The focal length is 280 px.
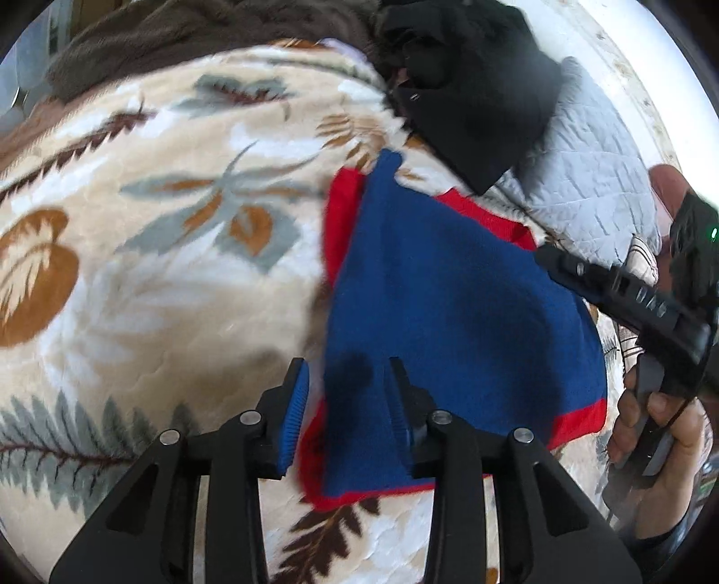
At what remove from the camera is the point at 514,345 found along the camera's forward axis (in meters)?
0.20

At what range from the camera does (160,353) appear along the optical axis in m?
0.11

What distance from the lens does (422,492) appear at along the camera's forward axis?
14.0 cm

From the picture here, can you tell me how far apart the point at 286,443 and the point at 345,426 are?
0.06 m

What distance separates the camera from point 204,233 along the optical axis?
16.3cm

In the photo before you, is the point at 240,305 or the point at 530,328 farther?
the point at 530,328

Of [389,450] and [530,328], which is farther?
[530,328]

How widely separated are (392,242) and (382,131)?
0.21m

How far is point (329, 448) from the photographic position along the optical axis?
0.12 metres

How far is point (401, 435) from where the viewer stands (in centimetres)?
7.9

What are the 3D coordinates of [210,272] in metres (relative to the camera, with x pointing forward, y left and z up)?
(0.137, 0.073, 0.011)

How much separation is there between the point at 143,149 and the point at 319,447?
27.3 cm

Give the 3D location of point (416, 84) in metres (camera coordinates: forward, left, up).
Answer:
(0.334, -0.111, 0.330)

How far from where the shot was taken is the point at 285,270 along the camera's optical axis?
15.8cm

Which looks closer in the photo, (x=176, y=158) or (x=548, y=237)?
(x=176, y=158)

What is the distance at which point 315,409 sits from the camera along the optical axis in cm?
14.2

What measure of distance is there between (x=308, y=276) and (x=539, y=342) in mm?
212
